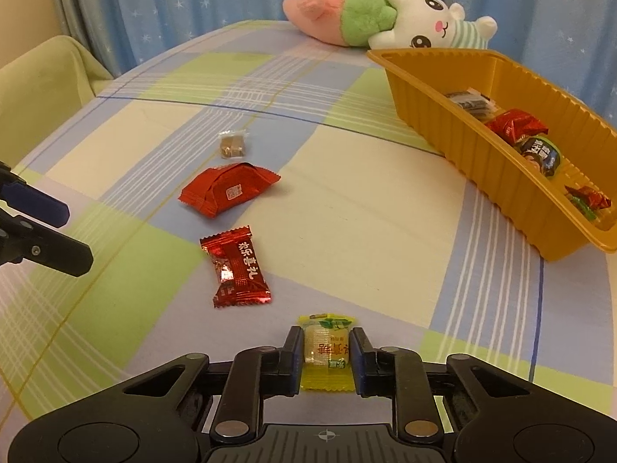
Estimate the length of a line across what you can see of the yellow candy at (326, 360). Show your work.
Physical size ≈ 3.8 cm
Edges: (326, 313), (326, 392)
Size in pixels = 392 - 313 = 79 px
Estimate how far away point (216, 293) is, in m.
0.184
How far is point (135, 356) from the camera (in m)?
0.164
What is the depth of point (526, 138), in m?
0.270
